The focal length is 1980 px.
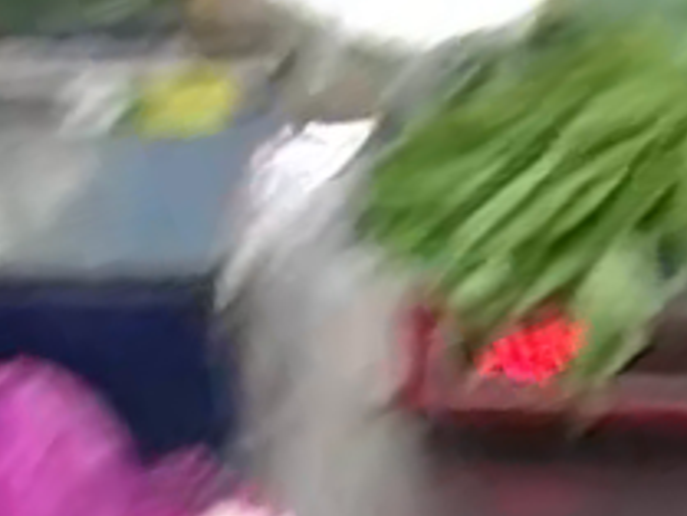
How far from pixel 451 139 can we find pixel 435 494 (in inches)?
8.54

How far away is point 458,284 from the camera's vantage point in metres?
1.039

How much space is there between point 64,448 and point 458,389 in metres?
0.296

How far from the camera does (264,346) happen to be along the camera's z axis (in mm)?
1148

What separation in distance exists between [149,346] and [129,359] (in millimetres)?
13

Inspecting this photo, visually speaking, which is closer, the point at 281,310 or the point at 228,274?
the point at 228,274

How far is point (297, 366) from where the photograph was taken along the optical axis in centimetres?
115.4

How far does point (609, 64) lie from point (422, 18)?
0.920 m

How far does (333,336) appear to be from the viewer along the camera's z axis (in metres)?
1.147

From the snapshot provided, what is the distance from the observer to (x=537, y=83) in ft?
3.748

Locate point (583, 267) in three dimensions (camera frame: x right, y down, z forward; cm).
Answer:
(12.4, 0.5, 102.7)

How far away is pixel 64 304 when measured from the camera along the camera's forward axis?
1.028 metres

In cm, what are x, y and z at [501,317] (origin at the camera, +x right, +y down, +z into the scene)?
(8.3, 3.1, 104.4)

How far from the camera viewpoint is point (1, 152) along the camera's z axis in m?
1.179

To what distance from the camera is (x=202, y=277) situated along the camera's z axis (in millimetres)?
1012

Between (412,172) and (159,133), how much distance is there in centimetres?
16.5

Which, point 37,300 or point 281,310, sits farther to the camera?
point 281,310

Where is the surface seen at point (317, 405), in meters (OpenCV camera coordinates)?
(-0.015, 0.086, 1.157)

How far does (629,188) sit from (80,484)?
34.1cm

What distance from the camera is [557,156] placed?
1.061 meters
